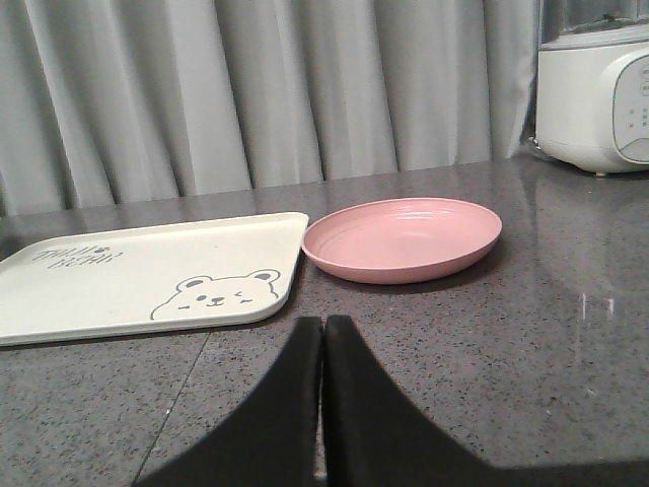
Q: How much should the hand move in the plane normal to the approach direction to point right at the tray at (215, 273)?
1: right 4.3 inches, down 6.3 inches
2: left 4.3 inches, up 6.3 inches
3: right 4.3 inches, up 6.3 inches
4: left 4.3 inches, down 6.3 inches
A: 4
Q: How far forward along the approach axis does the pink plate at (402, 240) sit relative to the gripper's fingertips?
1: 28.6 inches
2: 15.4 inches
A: 2
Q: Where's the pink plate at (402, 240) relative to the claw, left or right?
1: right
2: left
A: 1
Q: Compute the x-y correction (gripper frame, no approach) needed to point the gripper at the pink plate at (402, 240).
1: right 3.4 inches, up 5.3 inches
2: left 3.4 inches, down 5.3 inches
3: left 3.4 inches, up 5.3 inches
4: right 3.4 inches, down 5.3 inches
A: 4
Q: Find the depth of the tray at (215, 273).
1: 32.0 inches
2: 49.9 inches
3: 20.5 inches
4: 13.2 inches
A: 3
